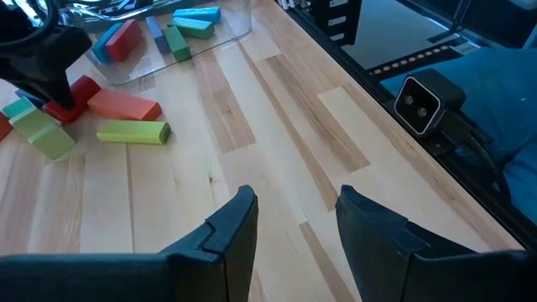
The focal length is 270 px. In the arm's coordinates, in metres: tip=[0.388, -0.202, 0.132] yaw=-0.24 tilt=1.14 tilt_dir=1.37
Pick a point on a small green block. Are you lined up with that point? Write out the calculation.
Small green block: pixel (51, 139)
Where the gripper would land if lowered straight down: (301, 295)
Gap right in the image ≈ -0.251 m
Gap up in the image ≈ 0.148 m
Image right, in the arm's axes = (cos(yaw), sin(yaw)) = (cos(-0.24), sin(-0.24)) = (0.971, -0.238)
Image up, in the arm's axes = (-sin(yaw), cos(yaw)) = (0.238, 0.971)
Move = gap right × image right + gap up × image up = -0.251 × (0.971, -0.238) + 0.148 × (0.238, 0.971) = (-0.208, 0.203) m
Target = tip + move = (0.388, -0.202) + (-0.208, 0.203) = (0.180, 0.001) m
Distance to move = √((-0.208)² + 0.203²) = 0.291 m
Lined up (within 0.02 m)? 0.291 ≥ 0.02, so no
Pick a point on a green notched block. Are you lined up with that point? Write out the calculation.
Green notched block: pixel (196, 28)
Where the gripper would land if lowered straight down: (301, 295)
Gap right in the image ≈ -0.130 m
Gap up in the image ≈ 0.363 m
Image right, in the arm's axes = (cos(yaw), sin(yaw)) = (cos(-0.24), sin(-0.24)) = (0.971, -0.238)
Image up, in the arm's axes = (-sin(yaw), cos(yaw)) = (0.238, 0.971)
Move = gap right × image right + gap up × image up = -0.130 × (0.971, -0.238) + 0.363 × (0.238, 0.971) = (-0.040, 0.383) m
Target = tip + move = (0.388, -0.202) + (-0.040, 0.383) = (0.348, 0.181) m
Distance to move = √((-0.040)² + 0.383²) = 0.385 m
Lined up (within 0.02 m)? 0.385 ≥ 0.02, so no
